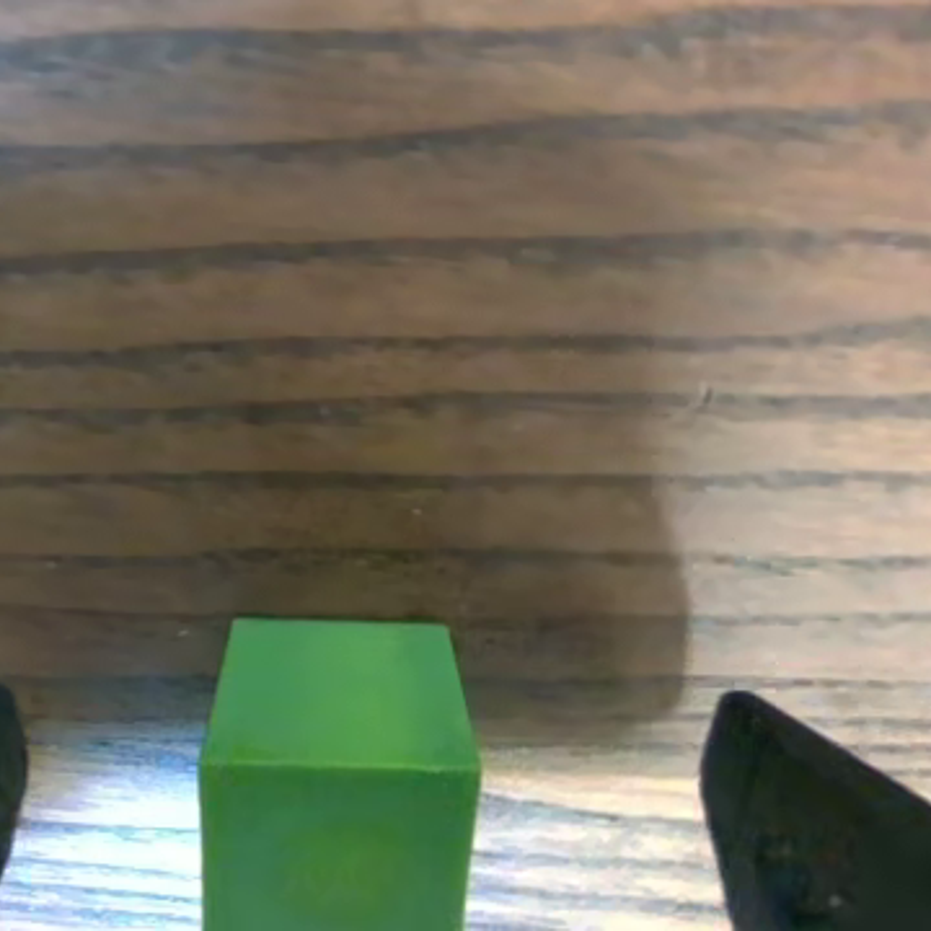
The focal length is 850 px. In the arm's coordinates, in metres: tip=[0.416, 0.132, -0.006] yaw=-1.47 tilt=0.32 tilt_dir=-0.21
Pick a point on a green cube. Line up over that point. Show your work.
Green cube: pixel (340, 771)
Where the gripper would land: (366, 725)
Gap right in the image ≈ -0.002 m
Gap up in the image ≈ 0.007 m (as if seen from straight overhead; perspective puts the point's pixel below the landing spot)
Image right, in the arm's axes = (cos(yaw), sin(yaw)) = (cos(-1.47), sin(-1.47)) = (0.101, -0.995)
Image up, in the arm's axes = (-sin(yaw), cos(yaw)) = (0.995, 0.101)
Move = gap right × image right + gap up × image up = -0.002 × (0.101, -0.995) + 0.007 × (0.995, 0.101) = (0.007, 0.003) m
New position = tip + move = (0.416, 0.132) + (0.007, 0.003) = (0.423, 0.135) m
Length of the move = √(0.007² + 0.003²) = 0.008 m
Lined up to begin with (within 0.02 m)? 0.008 < 0.02, so yes
